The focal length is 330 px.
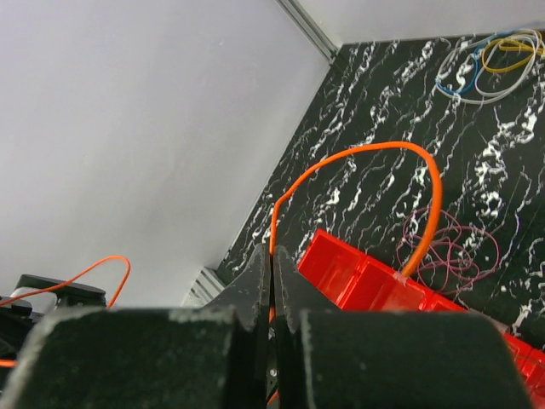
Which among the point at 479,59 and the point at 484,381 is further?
the point at 479,59

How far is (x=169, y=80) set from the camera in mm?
749

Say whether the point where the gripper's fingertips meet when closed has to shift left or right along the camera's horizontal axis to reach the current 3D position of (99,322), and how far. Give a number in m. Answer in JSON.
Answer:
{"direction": "left", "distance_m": 0.016}

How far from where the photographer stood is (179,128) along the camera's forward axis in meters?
0.797

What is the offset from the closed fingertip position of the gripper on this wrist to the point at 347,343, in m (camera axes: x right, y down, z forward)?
(0.009, -0.006, -0.117)

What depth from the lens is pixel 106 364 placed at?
0.102ft

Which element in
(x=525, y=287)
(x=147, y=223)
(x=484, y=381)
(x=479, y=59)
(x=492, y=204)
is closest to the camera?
(x=484, y=381)

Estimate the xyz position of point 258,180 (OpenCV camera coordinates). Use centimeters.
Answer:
(-4.9, -7.9, 94.4)

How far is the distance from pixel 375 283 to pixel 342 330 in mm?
575

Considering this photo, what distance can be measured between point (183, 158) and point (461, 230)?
2.053 ft

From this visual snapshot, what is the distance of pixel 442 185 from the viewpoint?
593mm

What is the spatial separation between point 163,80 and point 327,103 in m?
0.411

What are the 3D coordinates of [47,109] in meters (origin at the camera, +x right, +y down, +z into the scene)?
(-0.442, -0.191, 0.637)

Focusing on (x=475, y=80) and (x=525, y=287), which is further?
(x=475, y=80)

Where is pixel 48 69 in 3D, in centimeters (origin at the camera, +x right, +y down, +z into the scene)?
(-42.7, -26.1, 62.0)

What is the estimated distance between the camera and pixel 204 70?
0.788m

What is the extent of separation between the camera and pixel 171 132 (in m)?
0.791

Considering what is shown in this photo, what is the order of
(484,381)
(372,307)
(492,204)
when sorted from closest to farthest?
(484,381) < (492,204) < (372,307)

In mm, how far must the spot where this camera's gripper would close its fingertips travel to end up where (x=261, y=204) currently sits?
758

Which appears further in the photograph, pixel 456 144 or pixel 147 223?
pixel 147 223

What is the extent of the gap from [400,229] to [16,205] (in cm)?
75.1

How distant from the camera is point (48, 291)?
49.7 cm

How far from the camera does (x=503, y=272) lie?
483 mm

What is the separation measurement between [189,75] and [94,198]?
13.96 inches

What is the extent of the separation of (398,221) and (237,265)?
43.6 centimetres

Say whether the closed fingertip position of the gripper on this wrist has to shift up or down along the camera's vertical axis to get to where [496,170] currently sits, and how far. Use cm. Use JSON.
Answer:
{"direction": "up", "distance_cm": 8.0}

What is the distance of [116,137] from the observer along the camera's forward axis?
72.4 cm
